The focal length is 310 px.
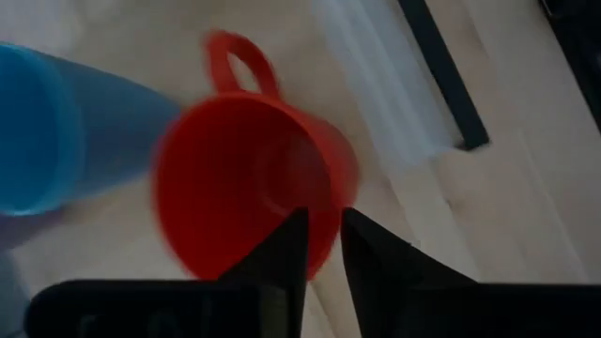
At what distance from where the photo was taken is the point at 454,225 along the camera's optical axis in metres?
0.325

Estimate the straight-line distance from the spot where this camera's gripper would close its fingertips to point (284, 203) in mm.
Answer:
83

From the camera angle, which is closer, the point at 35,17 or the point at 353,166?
the point at 353,166

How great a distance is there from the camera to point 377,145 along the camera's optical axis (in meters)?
0.185

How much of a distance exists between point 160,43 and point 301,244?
195mm

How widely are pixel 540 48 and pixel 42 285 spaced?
0.502m

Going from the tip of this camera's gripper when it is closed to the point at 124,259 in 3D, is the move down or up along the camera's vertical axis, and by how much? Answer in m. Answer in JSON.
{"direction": "down", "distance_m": 0.050}

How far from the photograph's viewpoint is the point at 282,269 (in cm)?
6.3

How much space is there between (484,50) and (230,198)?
0.946 ft

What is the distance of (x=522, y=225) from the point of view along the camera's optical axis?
309 millimetres

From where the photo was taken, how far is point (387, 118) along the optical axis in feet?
0.595

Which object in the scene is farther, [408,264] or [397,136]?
[397,136]

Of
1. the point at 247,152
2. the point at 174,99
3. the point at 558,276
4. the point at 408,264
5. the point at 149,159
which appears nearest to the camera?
the point at 408,264

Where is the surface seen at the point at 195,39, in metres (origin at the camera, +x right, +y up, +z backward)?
(-0.071, 0.088, -0.202)

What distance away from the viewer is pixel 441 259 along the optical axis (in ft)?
1.092

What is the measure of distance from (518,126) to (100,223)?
1.276 ft

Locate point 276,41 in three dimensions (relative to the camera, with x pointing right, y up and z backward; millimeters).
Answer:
(-16, 82, -191)

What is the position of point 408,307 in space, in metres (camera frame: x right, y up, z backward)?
(0.021, -0.026, -0.058)

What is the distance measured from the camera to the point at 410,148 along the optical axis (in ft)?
0.591

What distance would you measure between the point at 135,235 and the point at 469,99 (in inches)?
9.52

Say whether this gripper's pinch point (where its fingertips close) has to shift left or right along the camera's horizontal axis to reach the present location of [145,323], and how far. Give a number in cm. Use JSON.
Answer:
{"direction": "left", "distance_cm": 2.9}

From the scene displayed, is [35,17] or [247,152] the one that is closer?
[247,152]

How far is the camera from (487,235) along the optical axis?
318mm

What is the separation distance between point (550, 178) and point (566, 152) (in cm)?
2.8

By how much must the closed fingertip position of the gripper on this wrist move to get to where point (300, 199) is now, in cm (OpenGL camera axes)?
(-1.2, 0.2, -7.9)

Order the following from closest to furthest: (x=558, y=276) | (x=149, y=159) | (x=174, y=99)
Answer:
1. (x=149, y=159)
2. (x=174, y=99)
3. (x=558, y=276)

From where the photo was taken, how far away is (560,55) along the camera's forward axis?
28.3cm
